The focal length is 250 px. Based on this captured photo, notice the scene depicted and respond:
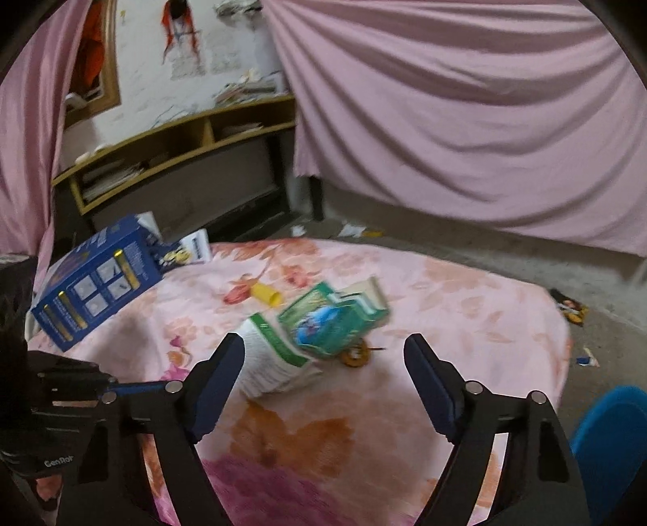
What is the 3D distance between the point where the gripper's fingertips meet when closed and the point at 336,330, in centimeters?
4.8

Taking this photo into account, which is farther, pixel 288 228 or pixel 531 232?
pixel 288 228

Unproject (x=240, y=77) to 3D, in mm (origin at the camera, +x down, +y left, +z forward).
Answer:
(-953, 397, 913)

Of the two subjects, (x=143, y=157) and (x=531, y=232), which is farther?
(x=143, y=157)

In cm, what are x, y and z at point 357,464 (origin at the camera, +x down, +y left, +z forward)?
(10.4, -2.0, 10.2)

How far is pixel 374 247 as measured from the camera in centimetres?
26.6

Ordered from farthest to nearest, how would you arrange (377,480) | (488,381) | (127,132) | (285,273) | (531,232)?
(127,132)
(531,232)
(285,273)
(488,381)
(377,480)

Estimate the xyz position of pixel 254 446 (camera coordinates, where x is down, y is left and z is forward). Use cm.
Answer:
(10.0, 3.7, 11.1)

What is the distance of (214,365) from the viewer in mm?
83

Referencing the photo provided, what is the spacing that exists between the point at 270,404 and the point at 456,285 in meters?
0.175

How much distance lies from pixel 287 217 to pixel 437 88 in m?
1.085

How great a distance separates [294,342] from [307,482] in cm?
9.8

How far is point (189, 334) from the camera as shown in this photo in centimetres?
18.4

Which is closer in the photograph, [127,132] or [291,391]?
[291,391]

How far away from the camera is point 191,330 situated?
18.9cm

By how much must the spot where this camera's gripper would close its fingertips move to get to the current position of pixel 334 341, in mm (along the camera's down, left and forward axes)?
(13, -8, 38)

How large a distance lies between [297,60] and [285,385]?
115.2 centimetres

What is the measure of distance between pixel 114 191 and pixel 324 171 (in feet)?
2.856

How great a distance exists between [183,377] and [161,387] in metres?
0.099

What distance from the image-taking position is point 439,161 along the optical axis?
0.741m

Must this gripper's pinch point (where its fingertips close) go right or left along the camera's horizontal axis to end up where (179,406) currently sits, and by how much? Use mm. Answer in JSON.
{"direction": "left", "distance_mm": 46}

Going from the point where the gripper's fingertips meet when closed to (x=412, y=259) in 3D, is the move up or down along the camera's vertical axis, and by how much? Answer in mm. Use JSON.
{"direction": "up", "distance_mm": 47}

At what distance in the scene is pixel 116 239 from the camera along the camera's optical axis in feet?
0.675

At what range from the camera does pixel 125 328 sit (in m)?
0.191

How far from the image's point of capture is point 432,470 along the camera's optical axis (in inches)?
3.55

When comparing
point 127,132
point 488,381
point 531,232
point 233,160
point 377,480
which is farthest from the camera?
point 233,160

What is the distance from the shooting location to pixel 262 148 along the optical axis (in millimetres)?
1284
